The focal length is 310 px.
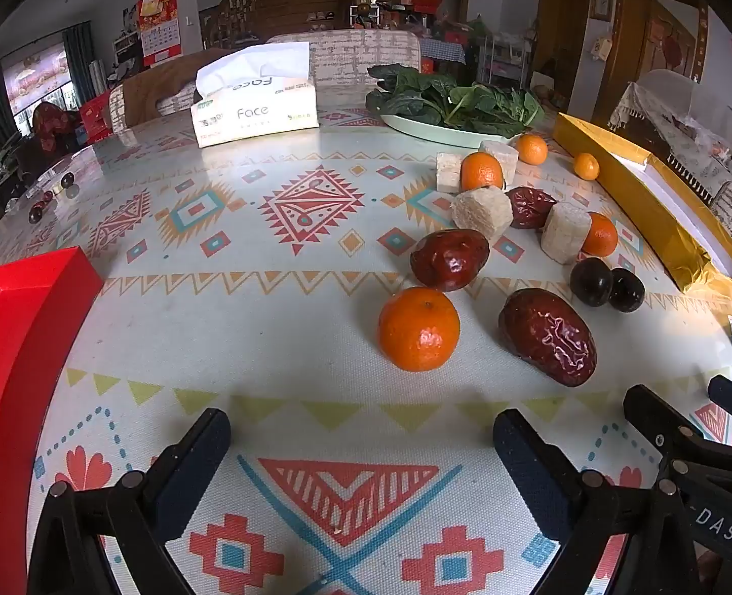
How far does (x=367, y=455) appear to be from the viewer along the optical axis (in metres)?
0.102

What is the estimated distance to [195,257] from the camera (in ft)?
0.561

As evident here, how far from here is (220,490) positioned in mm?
90

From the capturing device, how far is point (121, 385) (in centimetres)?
11.4

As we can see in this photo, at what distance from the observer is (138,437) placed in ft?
0.325

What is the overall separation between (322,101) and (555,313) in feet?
1.441

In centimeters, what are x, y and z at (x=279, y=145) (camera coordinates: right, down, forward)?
(-8.6, -15.5, 28.0)

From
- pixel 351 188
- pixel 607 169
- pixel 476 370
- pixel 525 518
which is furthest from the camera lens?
pixel 607 169

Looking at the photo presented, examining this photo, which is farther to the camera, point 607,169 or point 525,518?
point 607,169

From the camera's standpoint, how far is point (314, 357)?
0.423ft

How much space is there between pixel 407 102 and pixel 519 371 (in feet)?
0.894

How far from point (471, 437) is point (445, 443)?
1.1 cm

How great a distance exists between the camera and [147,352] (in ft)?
0.417

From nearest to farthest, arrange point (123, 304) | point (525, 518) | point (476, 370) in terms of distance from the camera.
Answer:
point (525, 518)
point (476, 370)
point (123, 304)

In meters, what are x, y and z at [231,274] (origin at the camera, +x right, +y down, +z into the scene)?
(-0.074, -0.013, 0.160)

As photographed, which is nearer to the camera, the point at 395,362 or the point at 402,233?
the point at 395,362

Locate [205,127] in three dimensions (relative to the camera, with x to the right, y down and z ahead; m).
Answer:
(-0.172, -0.188, 0.269)

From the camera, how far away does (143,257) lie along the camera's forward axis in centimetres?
17.4

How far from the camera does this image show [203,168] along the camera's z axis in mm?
256

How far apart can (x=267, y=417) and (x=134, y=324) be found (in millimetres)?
100

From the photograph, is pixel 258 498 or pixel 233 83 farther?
pixel 233 83

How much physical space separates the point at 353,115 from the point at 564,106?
3.119 m

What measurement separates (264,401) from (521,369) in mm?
112
